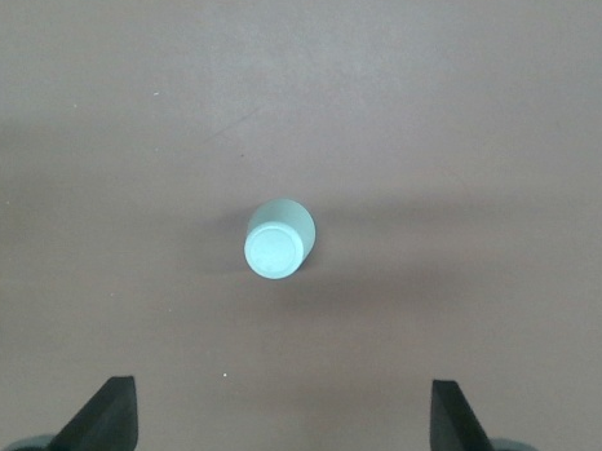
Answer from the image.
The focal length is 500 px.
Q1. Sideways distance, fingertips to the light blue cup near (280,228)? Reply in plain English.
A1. For the fingers to line up with the light blue cup near (280,228), the hand should shift 1.0 in to the left.

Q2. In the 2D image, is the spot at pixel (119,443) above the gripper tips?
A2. No.

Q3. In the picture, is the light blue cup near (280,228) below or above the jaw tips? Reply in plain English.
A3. In the picture, the light blue cup near (280,228) is above the jaw tips.

